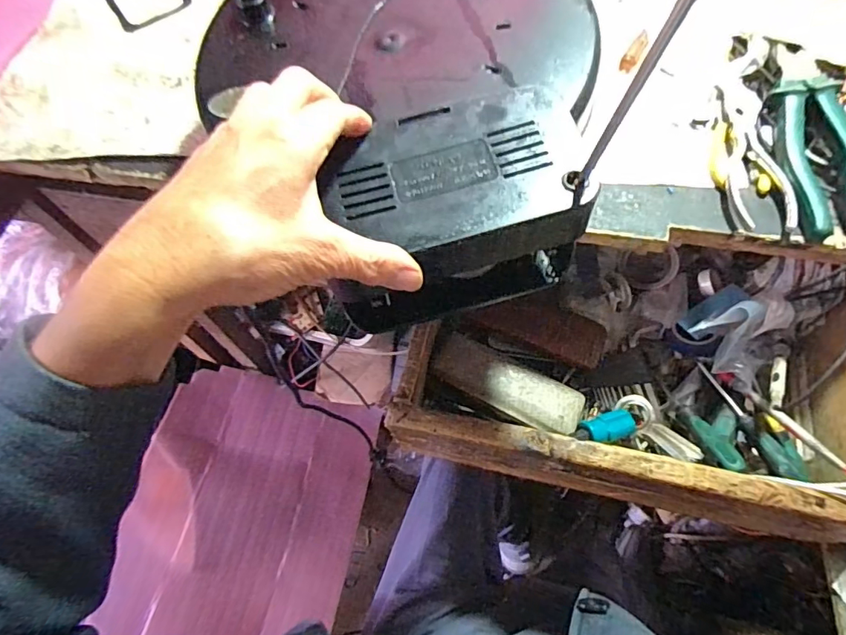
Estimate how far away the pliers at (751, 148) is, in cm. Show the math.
Edges: (715, 86), (789, 236)
Physical size across the line of sight ≈ 13.7 cm
Apparent size = √((789 - 715)² + (236 - 86)²) = 167 px
Focal length ≈ 500 px
Depth = focal length × physical size / apparent size = 500 × 13.7 / 167 = 41.0 cm
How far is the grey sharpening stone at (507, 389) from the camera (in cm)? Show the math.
Edges: (435, 352), (579, 423)
Physical size across the line of sight ≈ 15.8 cm
Apparent size = √((579 - 435)² + (423 - 352)²) = 161 px
Depth = focal length × physical size / apparent size = 500 × 15.8 / 161 = 49.1 cm
